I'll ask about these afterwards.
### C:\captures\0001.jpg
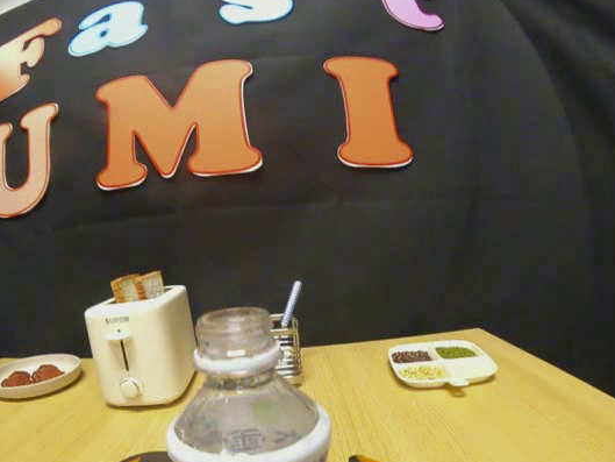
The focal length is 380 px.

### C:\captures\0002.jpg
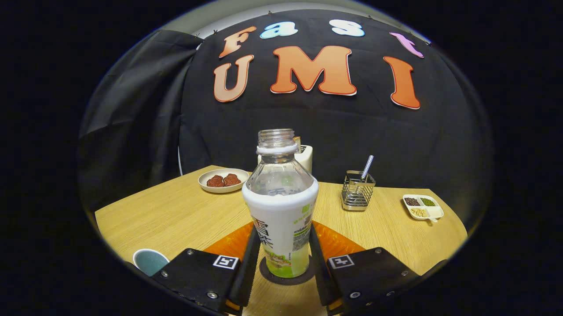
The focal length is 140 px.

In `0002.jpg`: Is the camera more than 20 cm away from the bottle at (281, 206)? nope
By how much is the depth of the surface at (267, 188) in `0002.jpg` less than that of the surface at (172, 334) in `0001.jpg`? 34.3 cm
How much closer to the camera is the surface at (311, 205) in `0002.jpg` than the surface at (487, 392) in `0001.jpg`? 28.8 cm
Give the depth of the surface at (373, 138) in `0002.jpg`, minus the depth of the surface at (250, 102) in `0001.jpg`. -27.0 cm
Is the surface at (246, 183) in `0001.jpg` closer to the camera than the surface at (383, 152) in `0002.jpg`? nope
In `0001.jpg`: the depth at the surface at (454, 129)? 70.7 cm
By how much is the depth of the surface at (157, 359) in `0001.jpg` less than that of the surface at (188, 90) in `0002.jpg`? 31.8 cm
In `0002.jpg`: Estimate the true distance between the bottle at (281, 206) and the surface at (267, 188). 1.6 cm
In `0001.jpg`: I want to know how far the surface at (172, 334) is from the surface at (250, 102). 51.4 cm
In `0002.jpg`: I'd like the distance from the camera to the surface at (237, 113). 61.1 cm
